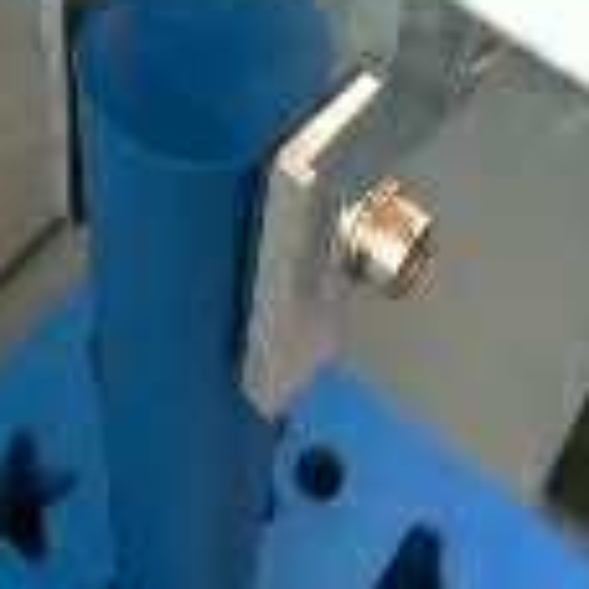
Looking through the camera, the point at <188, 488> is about 163 mm away.
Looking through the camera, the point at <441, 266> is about 436 mm away.
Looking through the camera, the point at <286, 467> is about 299 mm away.
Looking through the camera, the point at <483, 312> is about 422 mm away.
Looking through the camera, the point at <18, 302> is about 393 mm away.
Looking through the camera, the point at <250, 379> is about 132 mm away.
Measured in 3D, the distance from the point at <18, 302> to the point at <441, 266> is 215 mm.
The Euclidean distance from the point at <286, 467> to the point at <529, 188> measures 233 mm.
